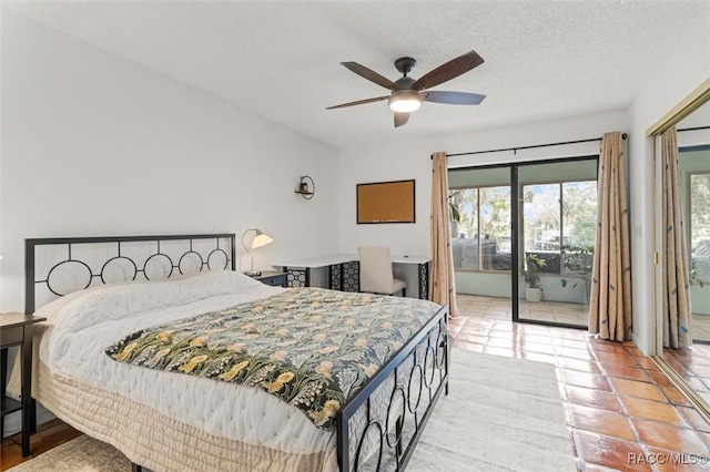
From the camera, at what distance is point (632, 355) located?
325 centimetres

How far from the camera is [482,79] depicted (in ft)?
9.80

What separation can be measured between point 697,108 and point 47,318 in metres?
4.46

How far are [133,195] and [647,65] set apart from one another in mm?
4325

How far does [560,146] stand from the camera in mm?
4105

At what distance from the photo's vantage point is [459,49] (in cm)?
251

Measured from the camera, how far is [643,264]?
10.6 feet

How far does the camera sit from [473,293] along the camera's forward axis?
590cm

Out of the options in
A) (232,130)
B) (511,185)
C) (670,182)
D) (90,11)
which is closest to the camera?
(90,11)

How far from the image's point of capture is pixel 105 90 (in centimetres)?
253

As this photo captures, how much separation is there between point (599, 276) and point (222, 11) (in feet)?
14.5

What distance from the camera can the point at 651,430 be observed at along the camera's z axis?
2041 mm

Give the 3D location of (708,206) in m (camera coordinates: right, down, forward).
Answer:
(2.52, -0.21, 2.39)

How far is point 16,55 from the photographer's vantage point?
209cm

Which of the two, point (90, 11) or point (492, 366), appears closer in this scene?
point (90, 11)

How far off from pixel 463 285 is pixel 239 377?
5.26 meters

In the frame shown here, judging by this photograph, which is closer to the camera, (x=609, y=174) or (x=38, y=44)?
(x=38, y=44)

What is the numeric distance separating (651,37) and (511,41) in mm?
962

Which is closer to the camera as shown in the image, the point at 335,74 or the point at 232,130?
the point at 335,74

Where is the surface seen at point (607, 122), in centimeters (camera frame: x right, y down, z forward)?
(291, -131, 388)

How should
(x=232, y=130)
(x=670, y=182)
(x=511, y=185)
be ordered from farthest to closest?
(x=511, y=185)
(x=232, y=130)
(x=670, y=182)

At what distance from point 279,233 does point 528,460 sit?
3363 millimetres

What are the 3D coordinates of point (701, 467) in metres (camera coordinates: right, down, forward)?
(1.81, 1.20, 1.75)
